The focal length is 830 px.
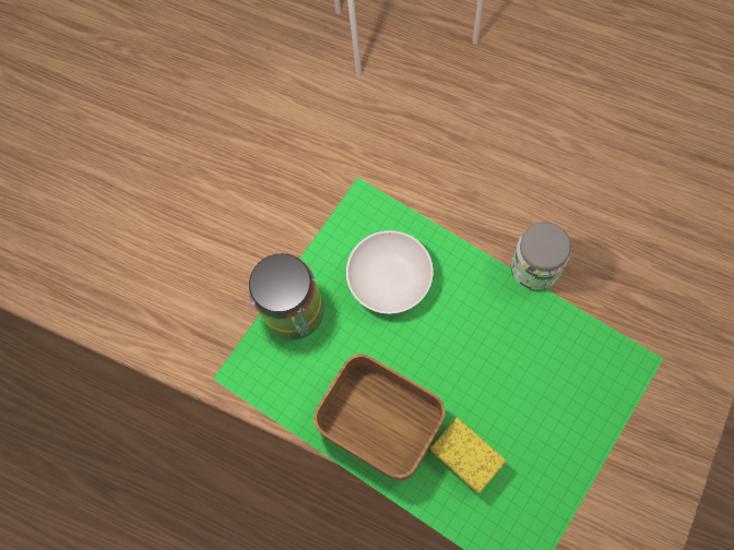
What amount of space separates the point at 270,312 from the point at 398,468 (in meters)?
0.28

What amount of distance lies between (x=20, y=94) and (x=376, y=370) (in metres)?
0.74

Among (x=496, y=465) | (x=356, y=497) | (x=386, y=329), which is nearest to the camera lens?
(x=496, y=465)

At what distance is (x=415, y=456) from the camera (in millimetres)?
1155

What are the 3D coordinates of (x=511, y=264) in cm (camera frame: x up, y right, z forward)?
(1.5, 21.2, 121.7)

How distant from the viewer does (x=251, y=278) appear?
3.595 ft

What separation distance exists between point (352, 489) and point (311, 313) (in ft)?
2.94

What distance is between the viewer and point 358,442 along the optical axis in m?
1.16

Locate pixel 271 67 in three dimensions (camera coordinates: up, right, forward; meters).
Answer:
(0.338, -0.155, 1.357)

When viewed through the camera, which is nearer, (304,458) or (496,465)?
(496,465)

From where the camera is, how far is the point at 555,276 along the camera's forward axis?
116.2cm

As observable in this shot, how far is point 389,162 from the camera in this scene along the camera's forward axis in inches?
51.02

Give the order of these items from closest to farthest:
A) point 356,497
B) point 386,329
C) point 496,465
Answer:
point 496,465, point 386,329, point 356,497

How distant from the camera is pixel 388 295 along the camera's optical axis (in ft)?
4.02

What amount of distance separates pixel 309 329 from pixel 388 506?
0.86m

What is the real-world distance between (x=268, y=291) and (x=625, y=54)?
70.6 centimetres

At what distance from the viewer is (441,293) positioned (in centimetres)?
122.7

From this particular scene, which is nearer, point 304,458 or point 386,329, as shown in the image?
point 386,329

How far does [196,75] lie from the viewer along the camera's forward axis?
1.36 metres

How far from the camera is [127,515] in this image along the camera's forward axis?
75.90 inches

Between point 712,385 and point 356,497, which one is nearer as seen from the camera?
point 712,385

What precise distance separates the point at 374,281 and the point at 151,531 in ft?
3.37

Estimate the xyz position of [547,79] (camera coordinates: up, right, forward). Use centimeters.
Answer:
(31.3, 28.8, 132.6)
